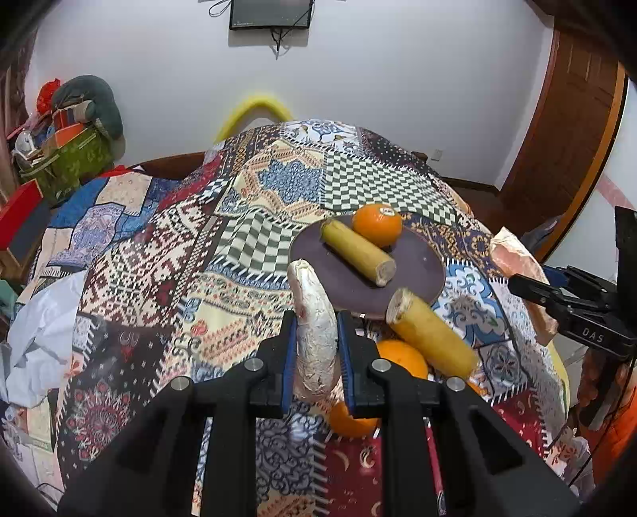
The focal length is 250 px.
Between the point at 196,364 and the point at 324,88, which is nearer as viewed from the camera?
the point at 196,364

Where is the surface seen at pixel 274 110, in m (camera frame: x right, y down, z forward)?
(-0.250, -0.804, 1.165)

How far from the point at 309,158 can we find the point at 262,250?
270 millimetres

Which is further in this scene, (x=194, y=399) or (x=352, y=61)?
(x=352, y=61)

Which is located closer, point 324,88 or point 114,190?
point 114,190

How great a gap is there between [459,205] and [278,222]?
0.455m

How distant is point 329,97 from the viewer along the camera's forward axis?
46.24 inches

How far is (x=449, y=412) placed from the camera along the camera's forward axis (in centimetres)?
5.4

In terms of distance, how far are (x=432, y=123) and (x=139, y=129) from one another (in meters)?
1.882

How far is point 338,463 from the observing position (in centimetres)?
13.7

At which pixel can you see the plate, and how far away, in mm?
[421,262], 299 mm

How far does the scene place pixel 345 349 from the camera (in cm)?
8.8

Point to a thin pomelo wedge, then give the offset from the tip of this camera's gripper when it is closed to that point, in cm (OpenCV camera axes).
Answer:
(314,338), offset (-0.2, 0.1, -2.7)

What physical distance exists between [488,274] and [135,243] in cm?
50.8

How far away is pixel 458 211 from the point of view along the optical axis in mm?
439

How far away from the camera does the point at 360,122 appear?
1.325 m

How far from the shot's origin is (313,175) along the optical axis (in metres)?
0.446

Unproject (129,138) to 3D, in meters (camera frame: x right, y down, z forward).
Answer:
(-1.156, -0.722, 1.027)

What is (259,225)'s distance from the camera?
0.315 m
